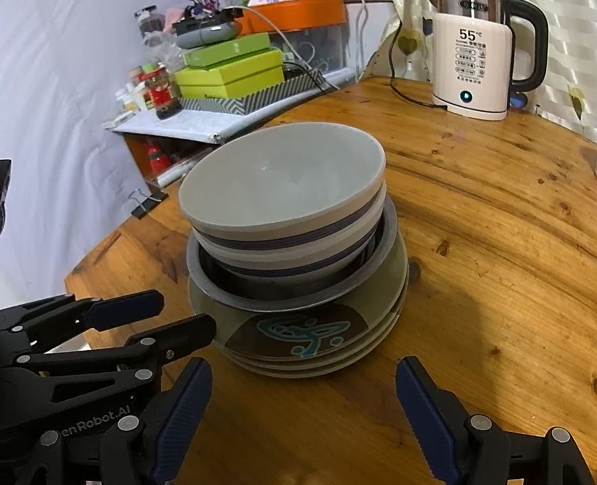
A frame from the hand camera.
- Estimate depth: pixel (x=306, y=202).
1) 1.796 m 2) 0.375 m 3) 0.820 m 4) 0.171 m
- 4) 0.171 m
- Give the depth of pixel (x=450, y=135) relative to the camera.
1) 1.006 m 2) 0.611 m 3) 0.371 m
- 3) 0.371 m
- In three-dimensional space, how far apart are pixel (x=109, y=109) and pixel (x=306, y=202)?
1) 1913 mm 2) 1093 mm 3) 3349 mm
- 2) 1093 mm
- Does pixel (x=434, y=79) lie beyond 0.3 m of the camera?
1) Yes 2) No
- 1) Yes
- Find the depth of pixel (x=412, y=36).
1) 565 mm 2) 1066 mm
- 1) 565 mm
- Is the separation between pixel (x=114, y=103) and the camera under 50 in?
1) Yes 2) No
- 1) Yes
